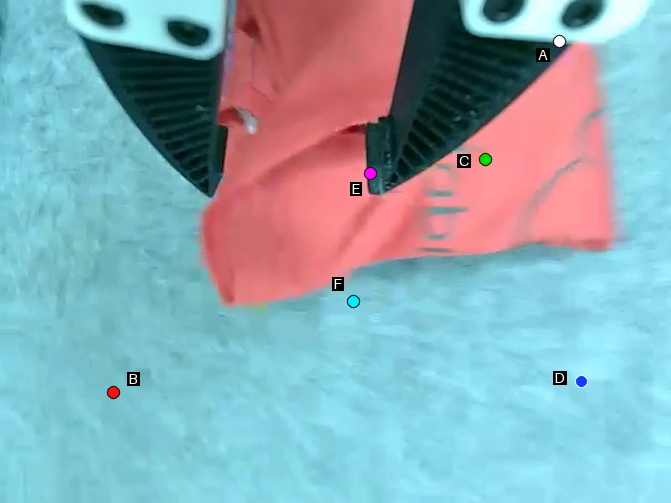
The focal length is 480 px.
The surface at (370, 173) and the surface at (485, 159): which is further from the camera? the surface at (485, 159)
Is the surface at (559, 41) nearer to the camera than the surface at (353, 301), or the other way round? the surface at (559, 41)
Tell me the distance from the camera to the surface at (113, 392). 206 mm
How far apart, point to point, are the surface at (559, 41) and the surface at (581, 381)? 159 mm
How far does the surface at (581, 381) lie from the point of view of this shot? 196 mm
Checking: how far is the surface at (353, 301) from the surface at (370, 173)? 89 mm
